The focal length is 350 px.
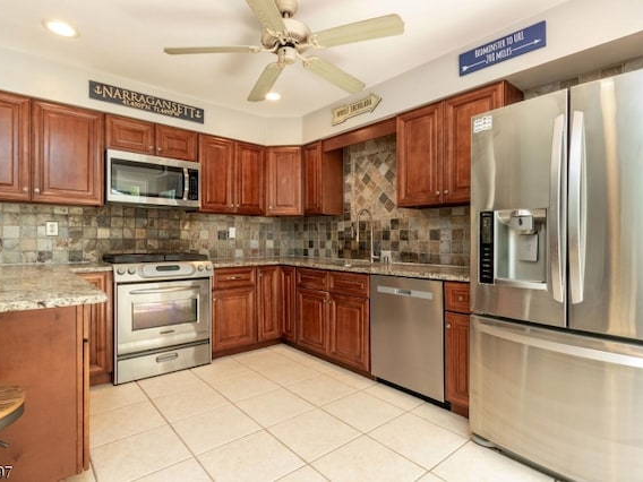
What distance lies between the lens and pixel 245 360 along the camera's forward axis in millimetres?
3320

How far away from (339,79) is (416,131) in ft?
2.76

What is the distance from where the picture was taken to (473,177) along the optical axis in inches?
79.5

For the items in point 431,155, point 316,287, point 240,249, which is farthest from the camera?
point 240,249

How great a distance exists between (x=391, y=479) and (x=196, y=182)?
286 cm

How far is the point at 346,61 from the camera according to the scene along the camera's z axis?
8.98 ft

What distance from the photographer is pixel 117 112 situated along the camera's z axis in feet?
9.90

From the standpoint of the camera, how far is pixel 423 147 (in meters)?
2.81

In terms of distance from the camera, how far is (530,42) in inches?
86.0

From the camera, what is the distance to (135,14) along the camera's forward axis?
2137 millimetres

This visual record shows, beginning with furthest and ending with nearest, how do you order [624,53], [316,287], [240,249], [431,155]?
[240,249]
[316,287]
[431,155]
[624,53]

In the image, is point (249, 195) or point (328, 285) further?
point (249, 195)

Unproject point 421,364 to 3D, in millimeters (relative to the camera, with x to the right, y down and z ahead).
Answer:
(698, 867, 2485)

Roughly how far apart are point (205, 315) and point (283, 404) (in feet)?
3.97

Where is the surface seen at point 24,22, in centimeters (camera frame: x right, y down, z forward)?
(-192, -141, 222)

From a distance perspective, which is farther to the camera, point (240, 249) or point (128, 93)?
point (240, 249)

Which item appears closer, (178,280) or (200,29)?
(200,29)

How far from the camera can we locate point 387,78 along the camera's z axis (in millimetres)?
3039

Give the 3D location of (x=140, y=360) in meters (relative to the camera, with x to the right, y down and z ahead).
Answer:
(-1.48, 0.98, 2.85)

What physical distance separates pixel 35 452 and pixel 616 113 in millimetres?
2766

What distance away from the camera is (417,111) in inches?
112

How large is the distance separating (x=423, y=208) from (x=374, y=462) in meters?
2.06

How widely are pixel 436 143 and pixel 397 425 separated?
6.59 ft
